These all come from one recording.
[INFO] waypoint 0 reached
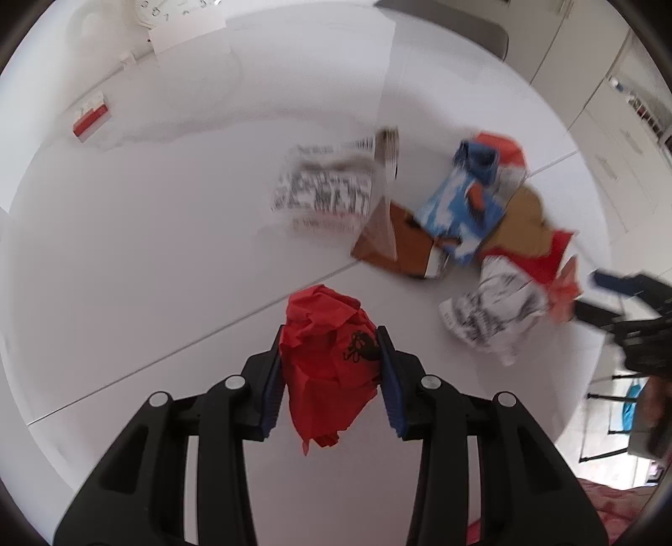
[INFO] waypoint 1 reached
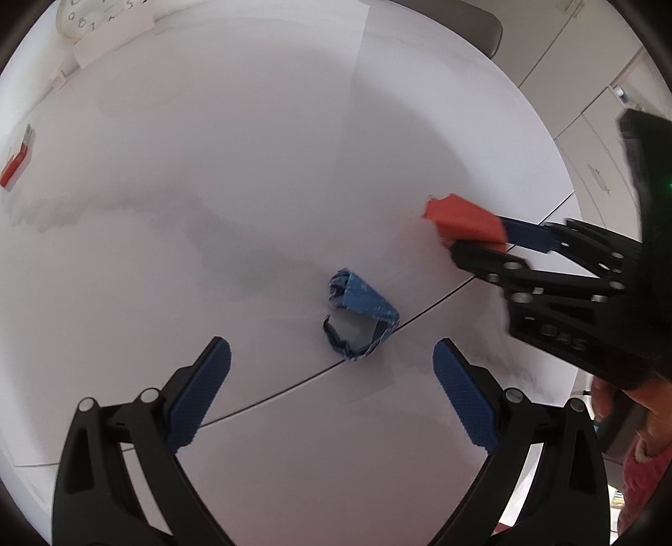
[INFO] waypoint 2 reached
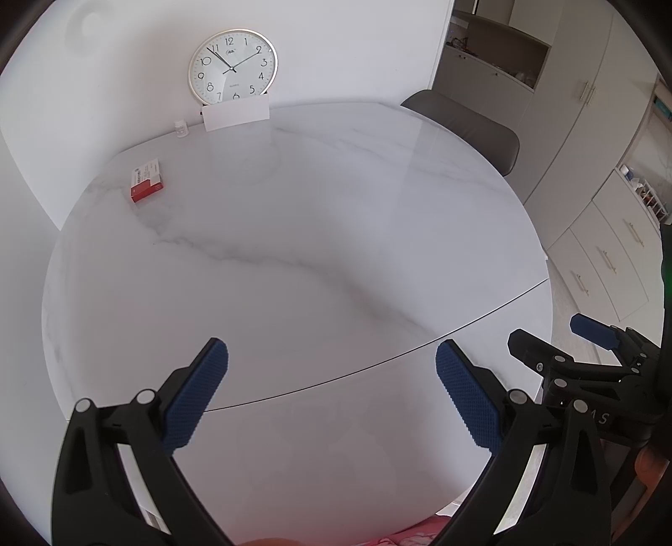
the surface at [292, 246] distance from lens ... 41 cm
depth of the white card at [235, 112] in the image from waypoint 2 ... 59 cm
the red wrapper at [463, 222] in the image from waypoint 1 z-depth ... 13 cm
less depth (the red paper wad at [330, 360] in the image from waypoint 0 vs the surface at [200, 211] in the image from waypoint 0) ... the red paper wad at [330, 360] in the image from waypoint 0
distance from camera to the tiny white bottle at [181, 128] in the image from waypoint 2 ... 57 cm
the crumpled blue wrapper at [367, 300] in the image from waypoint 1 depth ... 13 cm
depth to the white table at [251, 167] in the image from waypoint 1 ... 18 cm
